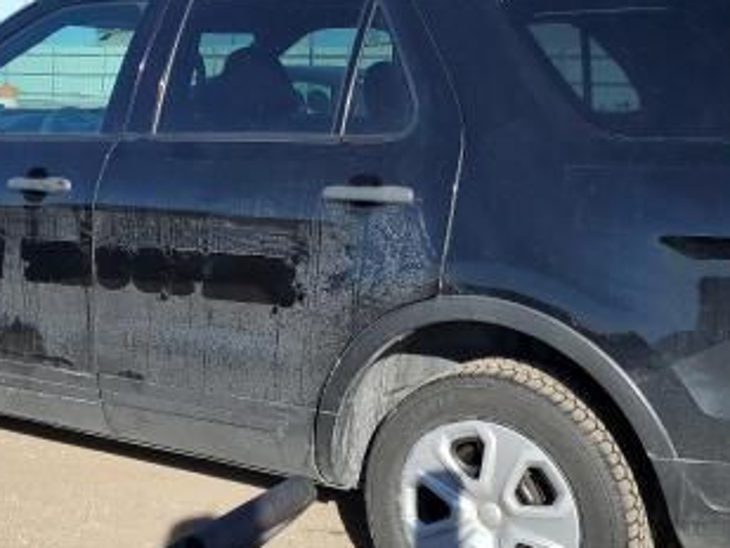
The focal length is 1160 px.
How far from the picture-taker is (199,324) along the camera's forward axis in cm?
353

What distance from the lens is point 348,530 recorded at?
395cm

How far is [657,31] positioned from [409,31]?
0.71 m

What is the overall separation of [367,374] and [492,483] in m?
0.48

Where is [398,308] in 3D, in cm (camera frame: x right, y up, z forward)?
(9, -9, 314)

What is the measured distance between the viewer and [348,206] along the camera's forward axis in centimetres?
323

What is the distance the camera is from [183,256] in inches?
139

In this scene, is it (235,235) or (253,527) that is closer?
(253,527)

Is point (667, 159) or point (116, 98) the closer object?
point (667, 159)

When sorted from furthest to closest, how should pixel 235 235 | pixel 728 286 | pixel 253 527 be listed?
pixel 235 235
pixel 728 286
pixel 253 527

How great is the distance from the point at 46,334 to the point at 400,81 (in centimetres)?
151

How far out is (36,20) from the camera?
13.5 feet

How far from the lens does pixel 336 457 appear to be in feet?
11.0

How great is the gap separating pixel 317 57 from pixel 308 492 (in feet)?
6.45

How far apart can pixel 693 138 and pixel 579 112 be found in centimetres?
31

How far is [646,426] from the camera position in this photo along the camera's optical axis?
2.84m

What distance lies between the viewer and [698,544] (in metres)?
2.90

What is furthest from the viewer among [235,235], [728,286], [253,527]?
[235,235]

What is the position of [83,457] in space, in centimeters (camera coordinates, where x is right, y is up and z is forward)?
(-112, -73, 463)

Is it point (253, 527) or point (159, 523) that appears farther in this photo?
point (159, 523)

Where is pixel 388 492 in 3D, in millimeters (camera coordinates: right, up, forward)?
(67, -618, 3255)

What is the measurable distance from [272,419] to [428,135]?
969 millimetres

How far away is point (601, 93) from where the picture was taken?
298 cm
